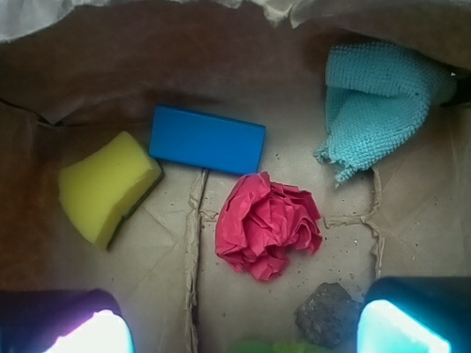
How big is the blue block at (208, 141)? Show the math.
Real size ≈ 5.9 cm
Opposite edges: (153, 130), (260, 152)
Size in the image = √((260 - 153)² + (152 - 130)²) = 109 px
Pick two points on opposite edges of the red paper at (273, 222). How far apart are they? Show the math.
Real size ≈ 5.0 cm
Opposite edges: (250, 272), (290, 186)
Size in the image = √((290 - 250)² + (272 - 186)²) = 95 px
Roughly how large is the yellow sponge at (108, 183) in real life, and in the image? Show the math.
Real size ≈ 5.4 cm
Opposite edges: (72, 220), (143, 149)
Size in the image = √((143 - 72)² + (220 - 149)²) = 100 px
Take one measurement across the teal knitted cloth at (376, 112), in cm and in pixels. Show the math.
Real size ≈ 5.3 cm
Opposite edges: (328, 62), (405, 141)
Size in the image = √((405 - 328)² + (141 - 62)²) = 110 px
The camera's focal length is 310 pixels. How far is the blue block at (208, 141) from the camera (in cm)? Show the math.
Distance = focal length × real size / size in the image = 310 × 5.9 / 109 = 16.8 cm
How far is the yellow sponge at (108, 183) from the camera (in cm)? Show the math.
Distance = focal length × real size / size in the image = 310 × 5.4 / 100 = 16.7 cm
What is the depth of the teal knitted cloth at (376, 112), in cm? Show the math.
Distance = focal length × real size / size in the image = 310 × 5.3 / 110 = 14.9 cm
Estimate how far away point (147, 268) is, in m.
0.182
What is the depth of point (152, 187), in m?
0.187
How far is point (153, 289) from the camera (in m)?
0.180
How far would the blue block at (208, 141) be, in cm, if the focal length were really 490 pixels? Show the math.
Distance = focal length × real size / size in the image = 490 × 5.9 / 109 = 26.5 cm
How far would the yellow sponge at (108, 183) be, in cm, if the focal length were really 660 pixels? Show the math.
Distance = focal length × real size / size in the image = 660 × 5.4 / 100 = 35.6 cm
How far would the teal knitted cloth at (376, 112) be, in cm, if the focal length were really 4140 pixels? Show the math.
Distance = focal length × real size / size in the image = 4140 × 5.3 / 110 = 199.5 cm
